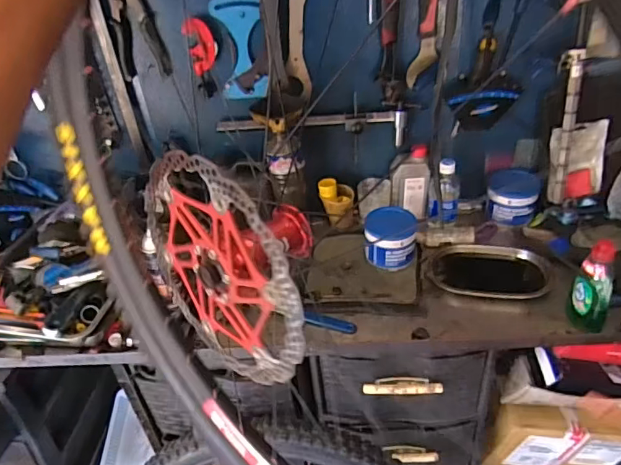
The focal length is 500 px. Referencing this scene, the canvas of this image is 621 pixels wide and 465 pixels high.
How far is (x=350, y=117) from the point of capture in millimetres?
1025

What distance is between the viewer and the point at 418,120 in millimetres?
1039

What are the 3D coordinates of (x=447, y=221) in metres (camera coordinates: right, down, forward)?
(0.292, -0.024, 1.084)

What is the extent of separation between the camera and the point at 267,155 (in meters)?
1.045

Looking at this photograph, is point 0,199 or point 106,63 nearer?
point 106,63

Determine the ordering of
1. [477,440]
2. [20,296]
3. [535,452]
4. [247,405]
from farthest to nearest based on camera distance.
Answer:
[535,452]
[477,440]
[247,405]
[20,296]

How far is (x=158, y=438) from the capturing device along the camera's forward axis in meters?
1.060

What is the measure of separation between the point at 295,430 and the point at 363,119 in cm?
61.7

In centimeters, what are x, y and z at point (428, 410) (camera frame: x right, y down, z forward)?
(22.9, 34.5, 98.2)

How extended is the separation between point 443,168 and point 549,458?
70.2cm

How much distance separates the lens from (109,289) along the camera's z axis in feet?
2.222

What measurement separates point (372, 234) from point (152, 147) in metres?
0.518

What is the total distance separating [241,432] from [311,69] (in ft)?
2.280

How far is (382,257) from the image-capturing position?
1.001m

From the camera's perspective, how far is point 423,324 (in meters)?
0.901

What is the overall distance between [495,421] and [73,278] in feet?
3.012

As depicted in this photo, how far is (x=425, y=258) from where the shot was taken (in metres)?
1.023

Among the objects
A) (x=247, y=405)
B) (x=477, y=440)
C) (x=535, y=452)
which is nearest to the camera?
(x=247, y=405)

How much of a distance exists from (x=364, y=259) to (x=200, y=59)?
0.515 metres

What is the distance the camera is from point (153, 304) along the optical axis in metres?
0.652

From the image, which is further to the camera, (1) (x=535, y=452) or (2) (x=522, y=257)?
(1) (x=535, y=452)

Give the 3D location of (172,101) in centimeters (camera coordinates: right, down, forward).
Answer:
(-29.2, -27.8, 104.1)
